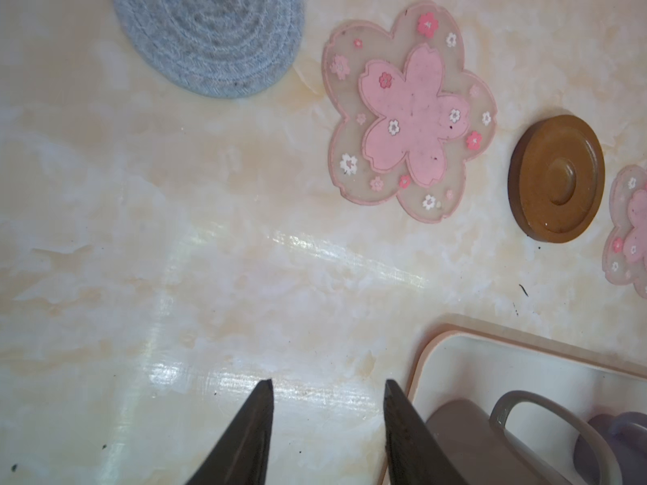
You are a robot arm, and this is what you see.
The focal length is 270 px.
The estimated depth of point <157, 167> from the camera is 7 in.
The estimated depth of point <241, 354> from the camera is 8 in.
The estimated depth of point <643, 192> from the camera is 11 in.
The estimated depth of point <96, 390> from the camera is 7 in.
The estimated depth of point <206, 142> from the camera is 7 in.
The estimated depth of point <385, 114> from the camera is 8 in.
